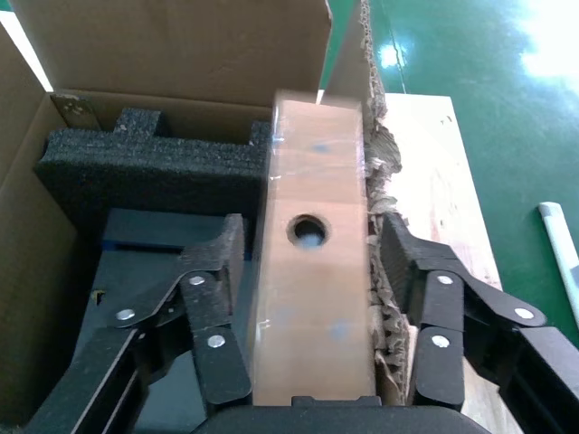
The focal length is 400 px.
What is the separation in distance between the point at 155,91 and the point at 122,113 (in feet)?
0.133

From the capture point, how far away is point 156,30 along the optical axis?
1.144 ft

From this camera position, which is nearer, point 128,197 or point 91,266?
point 128,197

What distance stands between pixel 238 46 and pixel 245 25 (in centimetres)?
2.3

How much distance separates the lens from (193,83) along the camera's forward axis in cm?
40.3

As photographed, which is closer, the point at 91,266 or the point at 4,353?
the point at 4,353

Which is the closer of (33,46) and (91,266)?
(33,46)

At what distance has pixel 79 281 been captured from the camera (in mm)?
490

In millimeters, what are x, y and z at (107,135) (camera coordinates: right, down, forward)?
(-181, -81, 392)

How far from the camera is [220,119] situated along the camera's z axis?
17.46 inches

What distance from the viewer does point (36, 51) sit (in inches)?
14.62

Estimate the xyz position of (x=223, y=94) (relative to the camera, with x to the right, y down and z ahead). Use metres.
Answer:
(-0.069, -0.129, 0.418)

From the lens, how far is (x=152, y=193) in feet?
1.349

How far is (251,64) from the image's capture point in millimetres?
383

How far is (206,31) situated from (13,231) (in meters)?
0.254

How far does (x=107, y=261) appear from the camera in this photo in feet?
1.408

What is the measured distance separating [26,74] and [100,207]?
0.146 meters
